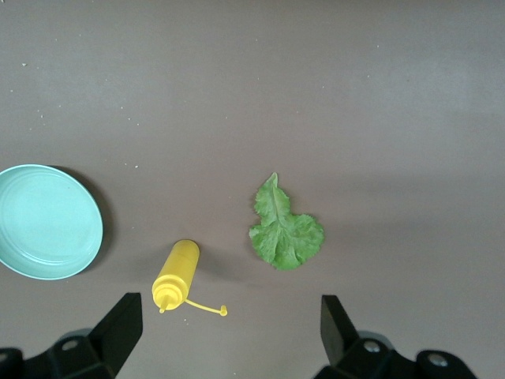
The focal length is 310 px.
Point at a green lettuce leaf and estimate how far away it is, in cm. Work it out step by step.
Location: (286, 238)
Edges: (255, 201), (306, 259)
Span in pixels = sqrt((306 - 255)^2 + (259 - 201)^2) = 77 px
True span ≈ 13.9 cm
Distance = focal length * true span / span in pixels = 310 * 13.9 / 77 = 56.0 cm
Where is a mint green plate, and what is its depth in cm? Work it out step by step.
Location: (51, 228)
Edges: (51, 167), (51, 279)
Span in pixels = 279 - 167 = 112 px
True span ≈ 19.4 cm
Distance = focal length * true span / span in pixels = 310 * 19.4 / 112 = 53.7 cm
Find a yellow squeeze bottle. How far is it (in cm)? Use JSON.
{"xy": [172, 283], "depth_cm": 38.2}
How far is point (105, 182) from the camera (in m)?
0.509
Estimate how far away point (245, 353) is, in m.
0.591
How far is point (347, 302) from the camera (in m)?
0.570
